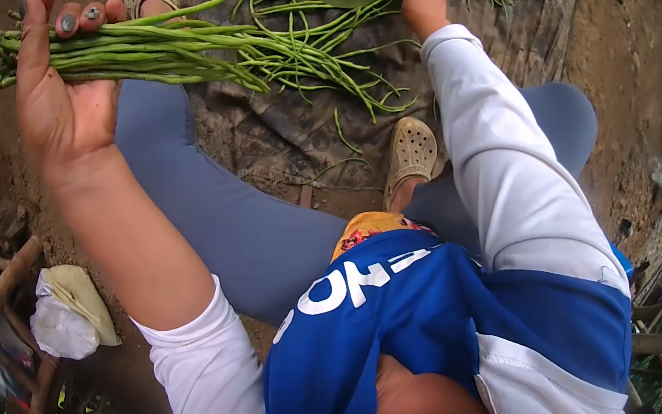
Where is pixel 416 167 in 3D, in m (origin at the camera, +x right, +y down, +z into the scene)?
(0.180, -0.083, 0.553)

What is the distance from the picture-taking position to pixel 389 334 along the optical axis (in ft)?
0.626

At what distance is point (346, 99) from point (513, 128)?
41.3 cm

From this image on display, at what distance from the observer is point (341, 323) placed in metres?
0.213

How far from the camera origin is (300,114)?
1.827 feet

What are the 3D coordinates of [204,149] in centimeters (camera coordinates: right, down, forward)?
(-29.0, -12.8, 56.8)

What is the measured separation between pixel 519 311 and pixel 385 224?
0.262 meters

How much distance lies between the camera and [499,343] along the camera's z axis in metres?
0.123

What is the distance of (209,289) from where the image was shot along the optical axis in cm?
24.3

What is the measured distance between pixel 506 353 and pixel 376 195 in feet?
1.871

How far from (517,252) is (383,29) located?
506mm

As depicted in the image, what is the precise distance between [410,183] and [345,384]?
1.518 feet

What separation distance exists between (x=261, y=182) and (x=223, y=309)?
39.6 cm

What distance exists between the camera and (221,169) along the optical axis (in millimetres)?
296

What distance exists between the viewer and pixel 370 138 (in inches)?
23.46

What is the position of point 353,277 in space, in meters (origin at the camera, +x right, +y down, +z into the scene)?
(0.022, 0.071, 0.266)

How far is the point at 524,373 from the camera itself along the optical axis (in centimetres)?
10.7

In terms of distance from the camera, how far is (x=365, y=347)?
0.186 meters
